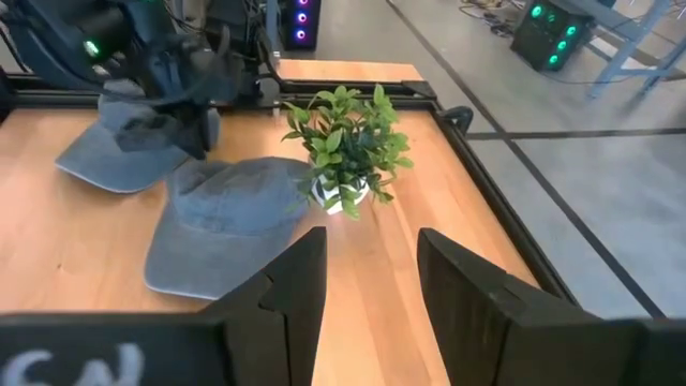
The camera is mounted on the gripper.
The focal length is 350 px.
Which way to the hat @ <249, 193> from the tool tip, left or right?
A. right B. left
B. left
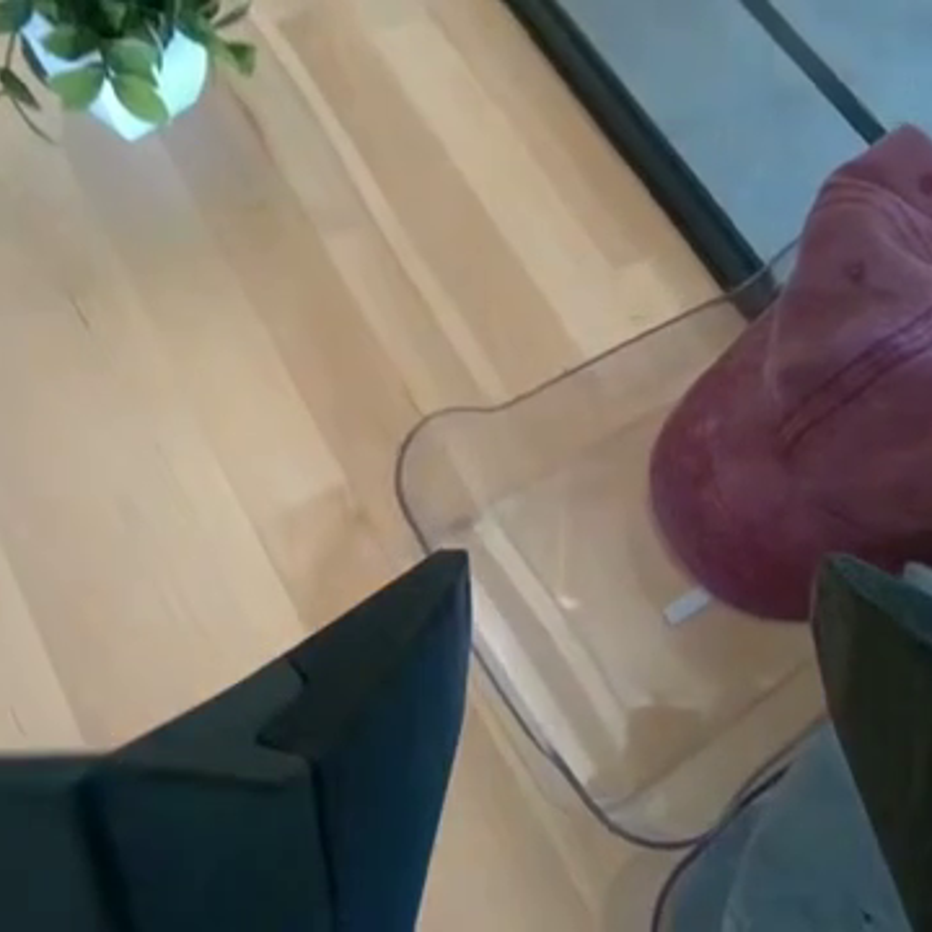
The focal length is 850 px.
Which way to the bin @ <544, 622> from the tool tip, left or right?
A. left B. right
A. left
